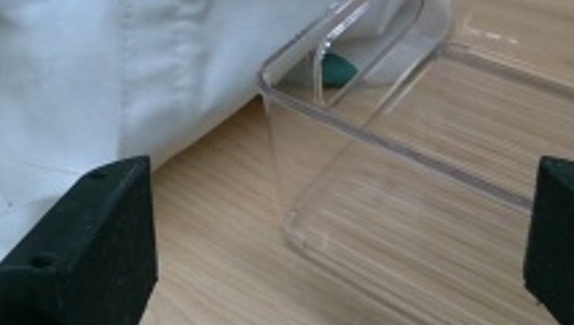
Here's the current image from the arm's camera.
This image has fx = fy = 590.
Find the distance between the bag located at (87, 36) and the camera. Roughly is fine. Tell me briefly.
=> The camera is separated from the bag located at (87, 36) by 0.27 m.
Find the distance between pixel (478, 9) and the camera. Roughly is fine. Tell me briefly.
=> The camera is separated from pixel (478, 9) by 0.33 m.
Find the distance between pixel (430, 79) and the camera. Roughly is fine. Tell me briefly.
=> The camera is separated from pixel (430, 79) by 0.29 m.
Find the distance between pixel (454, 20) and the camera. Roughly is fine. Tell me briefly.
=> The camera is separated from pixel (454, 20) by 0.33 m.
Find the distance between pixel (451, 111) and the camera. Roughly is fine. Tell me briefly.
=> The camera is separated from pixel (451, 111) by 0.28 m.
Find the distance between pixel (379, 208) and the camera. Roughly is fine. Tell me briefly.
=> The camera is separated from pixel (379, 208) by 0.24 m.
